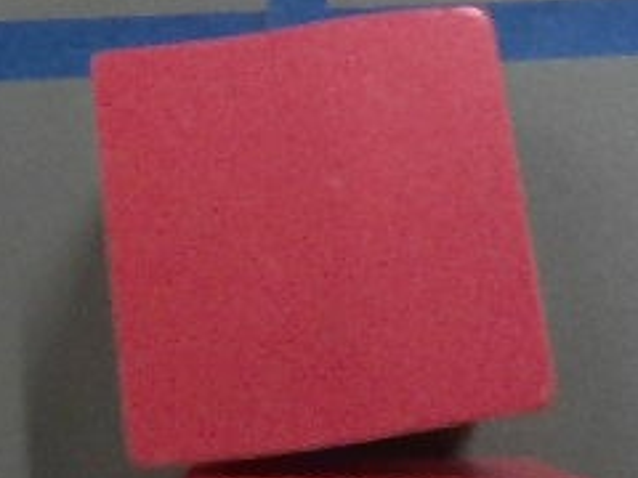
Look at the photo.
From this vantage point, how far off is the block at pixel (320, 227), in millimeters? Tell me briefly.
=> The z-distance from the camera to the block at pixel (320, 227) is 147 millimeters.
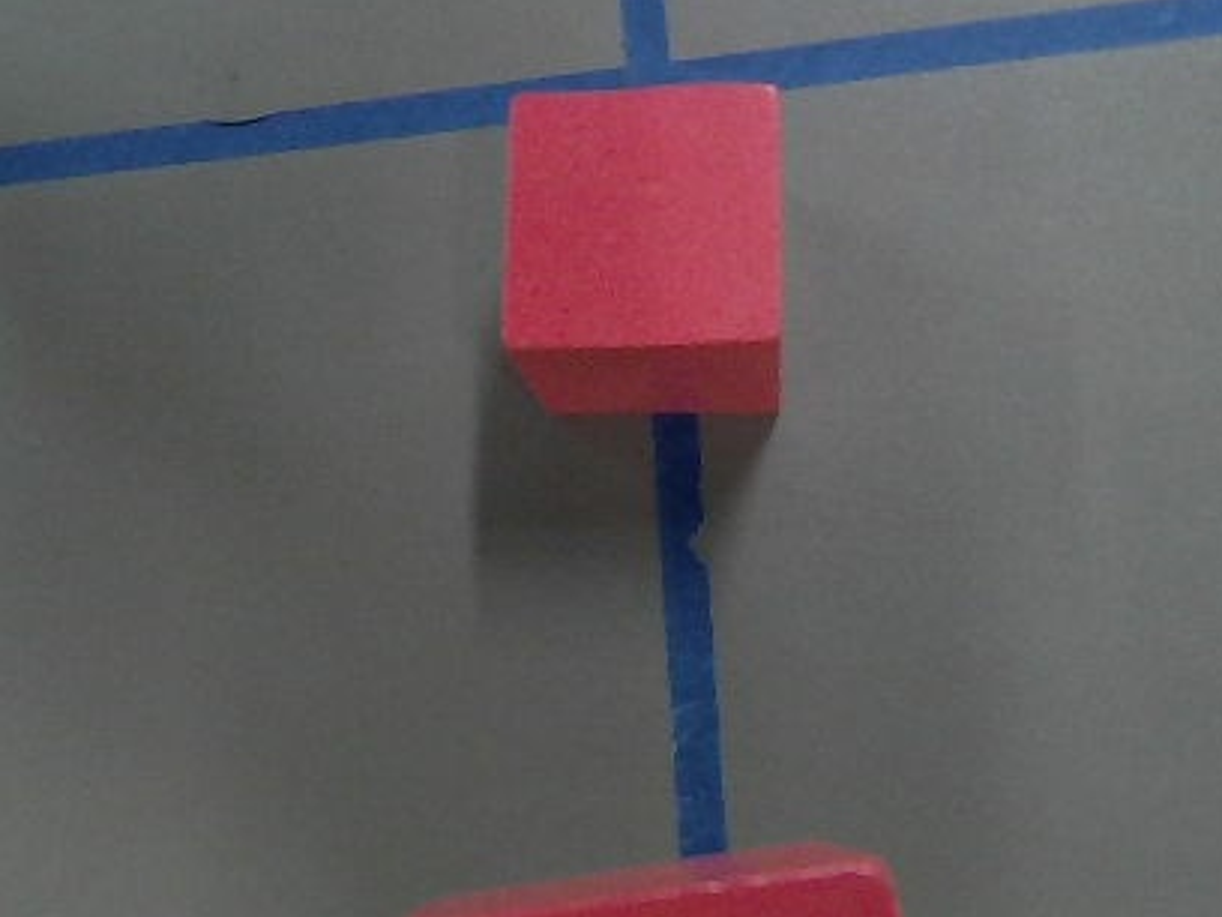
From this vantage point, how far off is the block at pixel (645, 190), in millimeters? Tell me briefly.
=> The z-distance from the camera to the block at pixel (645, 190) is 252 millimeters.
